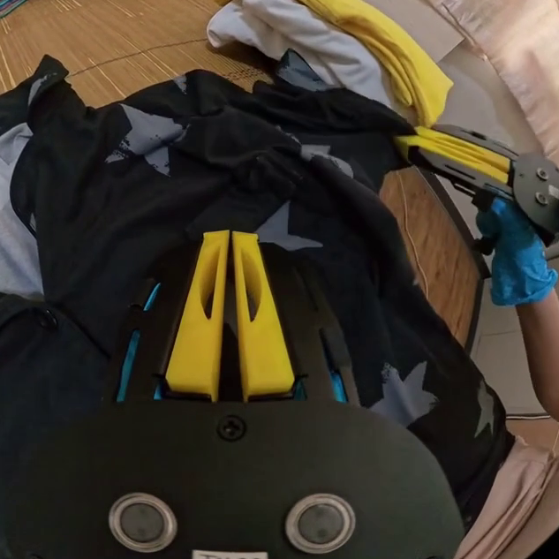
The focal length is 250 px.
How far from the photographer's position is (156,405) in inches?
2.04

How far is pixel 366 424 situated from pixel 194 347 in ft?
0.169

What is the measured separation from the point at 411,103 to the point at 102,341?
0.339 metres

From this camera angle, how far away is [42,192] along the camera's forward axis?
4.15 inches

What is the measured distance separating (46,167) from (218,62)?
254 mm

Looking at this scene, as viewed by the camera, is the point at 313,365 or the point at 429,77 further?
the point at 429,77

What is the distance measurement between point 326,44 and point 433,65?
0.218 metres

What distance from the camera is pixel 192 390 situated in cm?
6.3

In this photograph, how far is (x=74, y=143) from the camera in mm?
113

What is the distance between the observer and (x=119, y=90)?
165mm

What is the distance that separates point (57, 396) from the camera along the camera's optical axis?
0.096m

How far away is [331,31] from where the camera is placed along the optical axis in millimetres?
175

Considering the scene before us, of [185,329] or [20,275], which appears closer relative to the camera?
[185,329]

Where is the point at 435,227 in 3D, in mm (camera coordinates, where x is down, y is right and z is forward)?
(-294, 1019, 1428)

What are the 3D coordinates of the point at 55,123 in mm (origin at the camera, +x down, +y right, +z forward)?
(-104, -155, 103)

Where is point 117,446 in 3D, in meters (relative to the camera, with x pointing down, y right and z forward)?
(0.040, -0.034, 0.043)

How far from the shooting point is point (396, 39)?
175 mm

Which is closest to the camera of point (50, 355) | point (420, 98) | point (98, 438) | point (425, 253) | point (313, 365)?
point (98, 438)

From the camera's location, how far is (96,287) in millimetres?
117

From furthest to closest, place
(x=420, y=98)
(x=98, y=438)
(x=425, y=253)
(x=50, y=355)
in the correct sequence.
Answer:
(x=425, y=253) > (x=420, y=98) > (x=50, y=355) > (x=98, y=438)

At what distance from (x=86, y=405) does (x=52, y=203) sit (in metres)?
0.124

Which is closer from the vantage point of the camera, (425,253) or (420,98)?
(420,98)
